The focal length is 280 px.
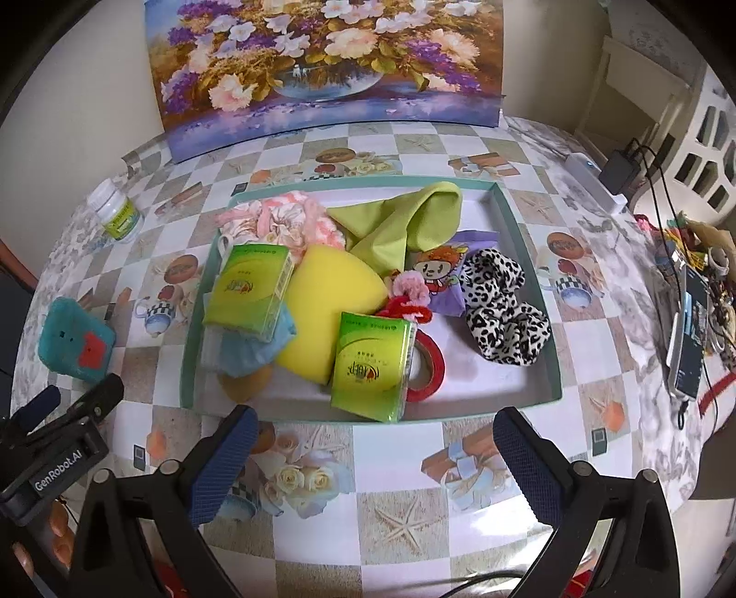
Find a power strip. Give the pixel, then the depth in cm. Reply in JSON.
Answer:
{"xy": [594, 177], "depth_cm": 28.3}

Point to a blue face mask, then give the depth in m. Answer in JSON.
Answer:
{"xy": [249, 350], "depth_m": 0.177}

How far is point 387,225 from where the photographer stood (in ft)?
0.665

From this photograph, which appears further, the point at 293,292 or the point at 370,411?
the point at 293,292

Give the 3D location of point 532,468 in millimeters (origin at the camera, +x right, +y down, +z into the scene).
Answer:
(51, 46, 71)

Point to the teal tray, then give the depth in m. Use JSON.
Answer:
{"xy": [529, 262], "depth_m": 0.217}

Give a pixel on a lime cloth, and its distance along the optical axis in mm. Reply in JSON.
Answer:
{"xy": [405, 226], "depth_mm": 200}

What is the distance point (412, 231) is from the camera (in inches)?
8.67

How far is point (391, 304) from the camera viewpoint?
202 millimetres

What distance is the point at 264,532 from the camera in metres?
0.164

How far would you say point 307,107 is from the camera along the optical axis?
34.1 centimetres

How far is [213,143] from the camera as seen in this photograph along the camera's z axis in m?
0.361

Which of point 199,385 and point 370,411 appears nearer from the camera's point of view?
point 370,411

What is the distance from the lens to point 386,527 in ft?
0.548

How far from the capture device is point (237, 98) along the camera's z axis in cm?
30.8

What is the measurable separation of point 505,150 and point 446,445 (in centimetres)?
40.4

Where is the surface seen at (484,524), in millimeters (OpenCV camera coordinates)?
(85, 151, 162)

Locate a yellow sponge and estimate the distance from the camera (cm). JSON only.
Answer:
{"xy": [329, 299], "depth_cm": 19.1}

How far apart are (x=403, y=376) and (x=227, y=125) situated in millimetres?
482

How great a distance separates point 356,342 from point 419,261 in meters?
0.090

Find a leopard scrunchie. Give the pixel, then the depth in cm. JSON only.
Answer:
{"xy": [504, 313], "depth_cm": 20.6}

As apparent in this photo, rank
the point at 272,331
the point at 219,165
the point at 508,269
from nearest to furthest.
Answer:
the point at 272,331
the point at 508,269
the point at 219,165

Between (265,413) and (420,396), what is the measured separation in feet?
0.388
